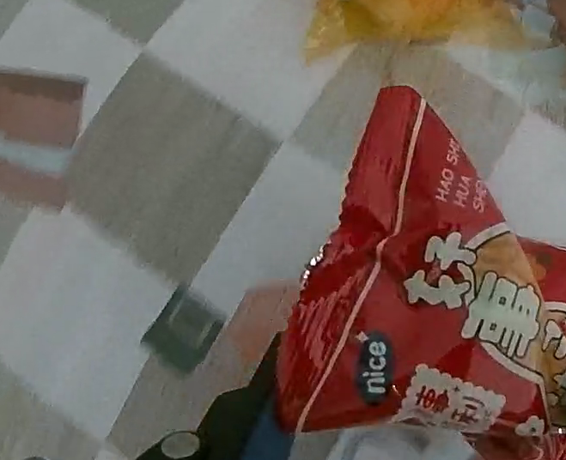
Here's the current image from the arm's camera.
From the camera's viewpoint, the farther of point [18, 278] and the red snack bag at [453, 298] is point [18, 278].
Of point [34, 95] and point [313, 454], the one nearer the lens is point [313, 454].
Point [418, 125] has a depth from the camera of 9.7 centimeters.
Of point [447, 352] and point [67, 320], the one farther from the camera is point [67, 320].
